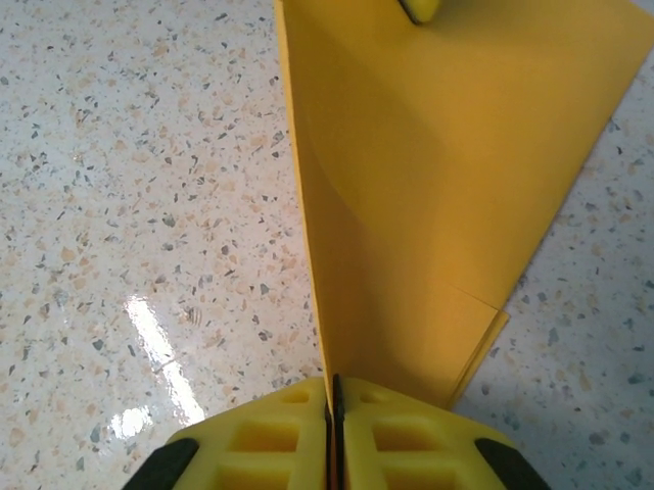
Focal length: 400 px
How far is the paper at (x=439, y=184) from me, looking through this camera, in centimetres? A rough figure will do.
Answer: Close to 11 centimetres.
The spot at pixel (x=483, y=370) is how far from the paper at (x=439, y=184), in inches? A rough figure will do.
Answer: About 2 inches, straight-line.
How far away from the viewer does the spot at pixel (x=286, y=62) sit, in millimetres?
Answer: 129 millimetres or so.
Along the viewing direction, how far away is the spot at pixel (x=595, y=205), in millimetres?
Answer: 105 millimetres.
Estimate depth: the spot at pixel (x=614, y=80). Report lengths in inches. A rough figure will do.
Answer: About 4 inches.
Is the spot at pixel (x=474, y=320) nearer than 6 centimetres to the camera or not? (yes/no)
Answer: no
